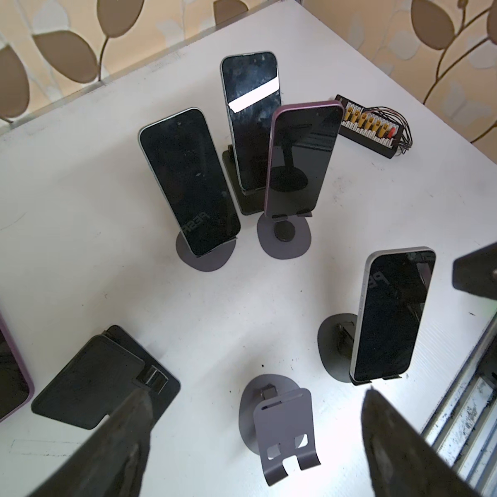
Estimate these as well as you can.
(1) Of the purple-cased phone seen at (300, 159) or the silver-edged phone seen at (392, 313), which one would someone be wrong to call the one on the right in this photo?
Solution: The purple-cased phone.
(2) From the camera's view, which of the two is not the rightmost: the dark phone seen at (190, 180) or the silver-edged phone seen at (392, 313)?
Solution: The dark phone.
(3) If you packed items into a bag while scanning the picture left to right, would the dark phone seen at (190, 180) go in after the purple-cased phone seen at (300, 159)?
Solution: No.
